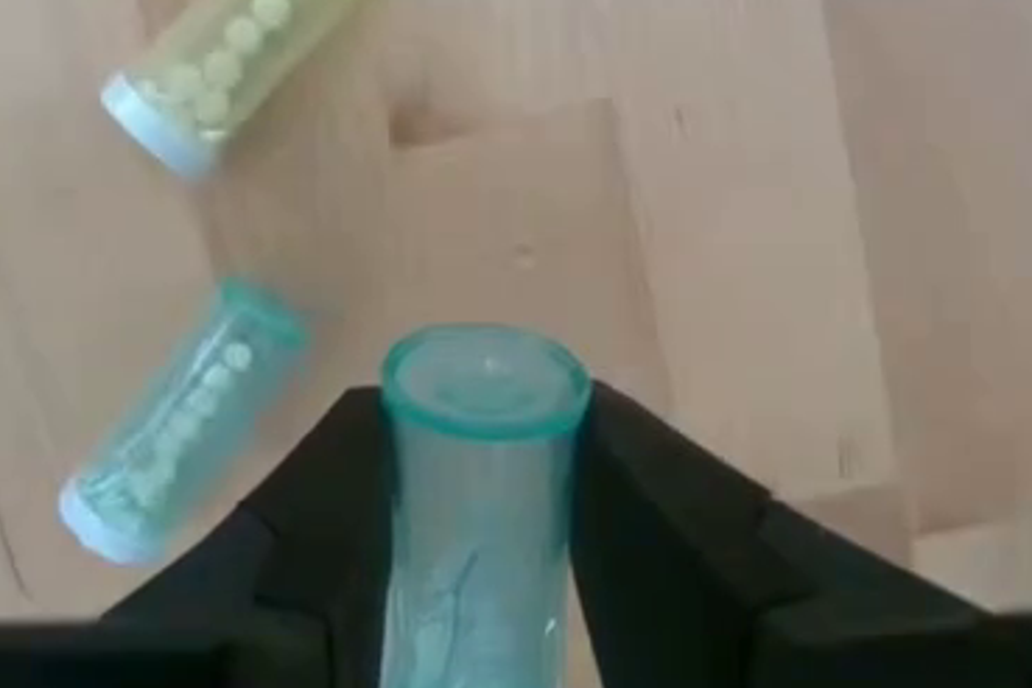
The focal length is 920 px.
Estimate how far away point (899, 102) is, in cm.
19.4
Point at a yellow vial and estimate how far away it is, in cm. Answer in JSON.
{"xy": [241, 20], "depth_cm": 19.5}
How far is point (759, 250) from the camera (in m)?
0.201
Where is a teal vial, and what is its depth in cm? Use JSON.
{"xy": [479, 518], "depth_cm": 9.4}
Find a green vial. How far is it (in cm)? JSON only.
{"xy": [180, 426], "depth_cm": 21.4}
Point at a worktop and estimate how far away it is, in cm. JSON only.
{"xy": [949, 118], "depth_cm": 19.4}
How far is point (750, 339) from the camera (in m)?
0.204
